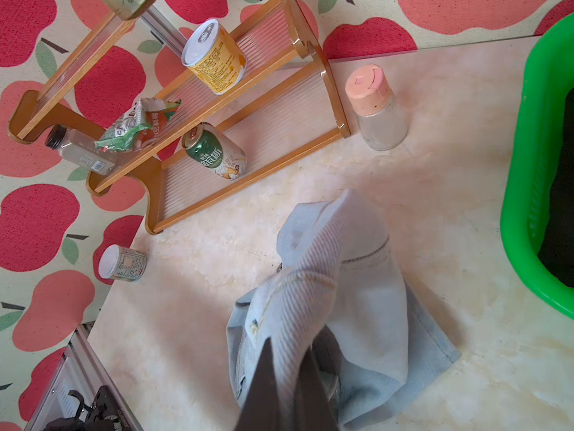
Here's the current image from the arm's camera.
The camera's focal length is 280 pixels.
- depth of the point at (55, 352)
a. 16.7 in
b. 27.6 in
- b.
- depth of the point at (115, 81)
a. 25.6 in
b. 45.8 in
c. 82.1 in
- a.
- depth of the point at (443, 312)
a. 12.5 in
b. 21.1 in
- a.
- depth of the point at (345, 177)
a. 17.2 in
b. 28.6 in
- a.
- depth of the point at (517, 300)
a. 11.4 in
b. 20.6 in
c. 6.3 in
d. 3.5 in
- a.
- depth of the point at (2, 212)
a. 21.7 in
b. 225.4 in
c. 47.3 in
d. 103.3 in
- a.
